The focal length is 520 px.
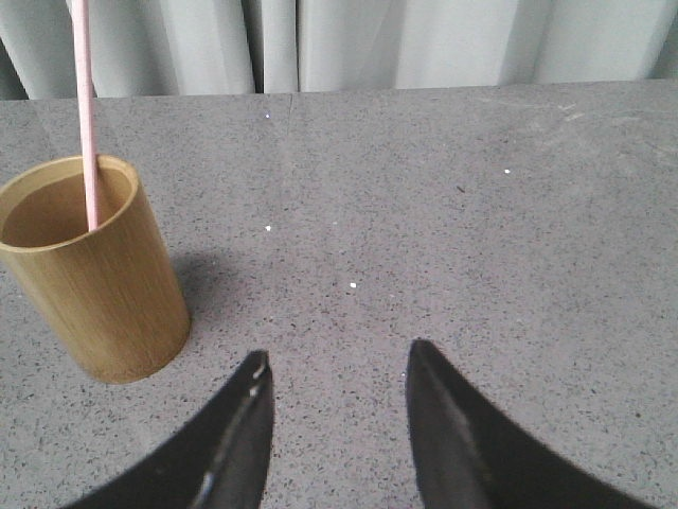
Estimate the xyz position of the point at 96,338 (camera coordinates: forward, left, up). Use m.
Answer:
(0.308, 0.140, -0.056)

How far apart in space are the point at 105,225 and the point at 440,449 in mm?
230

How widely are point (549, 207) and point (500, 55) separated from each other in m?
0.224

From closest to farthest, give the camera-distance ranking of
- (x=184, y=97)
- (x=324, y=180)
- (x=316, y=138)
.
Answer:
(x=324, y=180) < (x=316, y=138) < (x=184, y=97)

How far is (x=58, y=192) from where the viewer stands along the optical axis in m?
0.316

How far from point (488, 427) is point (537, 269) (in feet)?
1.176

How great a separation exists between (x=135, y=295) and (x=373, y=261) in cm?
18.9

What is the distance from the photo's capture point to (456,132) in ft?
1.801

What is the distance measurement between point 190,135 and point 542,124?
0.374 metres

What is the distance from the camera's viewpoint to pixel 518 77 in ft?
2.092

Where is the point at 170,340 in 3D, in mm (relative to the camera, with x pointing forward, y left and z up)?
(346, 109, -65)

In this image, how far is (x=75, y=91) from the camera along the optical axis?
25.60 inches

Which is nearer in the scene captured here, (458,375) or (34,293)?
(458,375)

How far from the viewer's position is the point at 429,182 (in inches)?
19.30

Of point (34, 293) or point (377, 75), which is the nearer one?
point (34, 293)

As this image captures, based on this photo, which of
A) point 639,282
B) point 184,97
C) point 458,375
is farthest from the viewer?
point 184,97

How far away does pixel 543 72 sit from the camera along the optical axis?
2.131 feet

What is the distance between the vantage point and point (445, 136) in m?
0.545

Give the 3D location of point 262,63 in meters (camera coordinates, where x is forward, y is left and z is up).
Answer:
(0.607, 0.085, 0.207)

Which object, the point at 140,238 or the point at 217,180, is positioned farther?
the point at 217,180

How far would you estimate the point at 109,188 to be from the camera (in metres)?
0.320

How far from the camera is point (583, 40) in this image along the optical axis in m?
0.612

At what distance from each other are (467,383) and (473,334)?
287 mm
